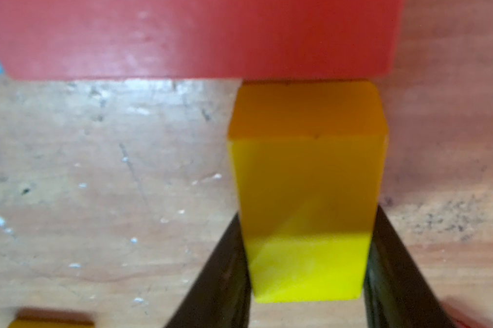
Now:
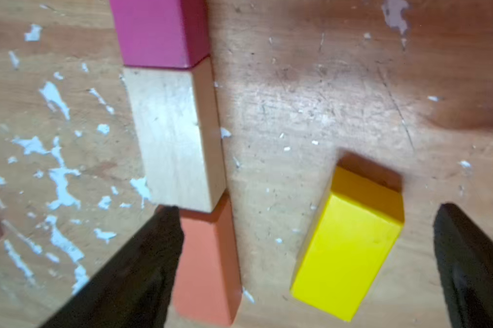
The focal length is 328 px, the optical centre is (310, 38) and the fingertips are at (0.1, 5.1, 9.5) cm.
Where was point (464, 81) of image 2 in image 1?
[96, 251]
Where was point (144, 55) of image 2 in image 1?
out of view
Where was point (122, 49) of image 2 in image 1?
out of view
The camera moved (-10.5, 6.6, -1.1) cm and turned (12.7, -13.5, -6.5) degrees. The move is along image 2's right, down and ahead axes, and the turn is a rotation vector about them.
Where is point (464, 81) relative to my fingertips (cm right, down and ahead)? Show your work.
Same point in image 1: (96, 251)
Lens distortion: small
With the camera's turn undone = (96, 251) rotated by (-12.7, 13.5, 6.5) degrees = (141, 309)
Shift in x = 141 - 464 = -323 px
Pixels from centre = 141 - 310 = -169 px
Depth = (focal length × move right - pixels from centre × move ahead) / shift = (328 × (-10.5) - (-169) × (-1.1)) / (-323) = (-3444 - 185.9) / (-323) = -3629.9 / (-323) = 11.2 cm
Right of the camera = (x - centre x) × depth / focal length = (464 - 310) × 11.2 / 328 = 5.3 cm
Down from the camera = (y - centre y) × depth / focal length = (81 - 38) × 11.2 / 328 = 1.5 cm
From the fingertips = (right, down, depth) - fingertips = (5.3, 1.5, 11.2) - (0.1, 5.1, 9.5) = (5.2, -3.6, 1.7) cm
If I closed now, would that point be between the fingertips? no
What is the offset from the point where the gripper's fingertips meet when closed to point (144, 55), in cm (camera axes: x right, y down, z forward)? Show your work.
Same point in image 1: out of view, so can't triangulate
Depth by eye ≈ 12.1 cm
Right of the camera = (x - centre x) × depth / focal length = (144 - 310) × 12.1 / 328 = -6.1 cm
Down from the camera = (y - centre y) × depth / focal length = (55 - 38) × 12.1 / 328 = 0.6 cm
From the fingertips = (right, down, depth) - fingertips = (-6.1, 0.6, 12.1) - (0.1, 5.1, 9.5) = (-6.2, -4.5, 2.6) cm
If I closed now, would that point be between the fingertips? no
